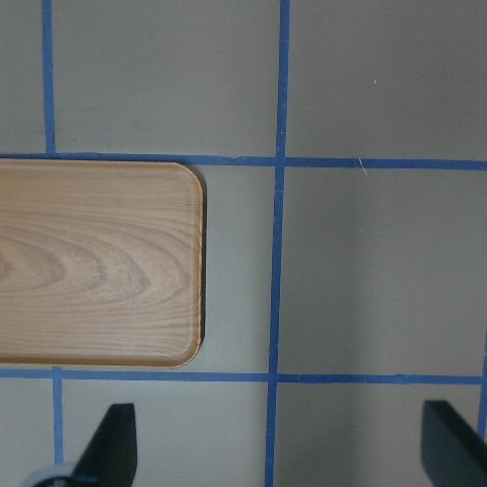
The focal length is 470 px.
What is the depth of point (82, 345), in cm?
52.5
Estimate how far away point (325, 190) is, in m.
0.506
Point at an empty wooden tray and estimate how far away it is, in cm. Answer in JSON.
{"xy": [60, 259], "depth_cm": 51.3}
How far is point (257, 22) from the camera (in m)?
0.485
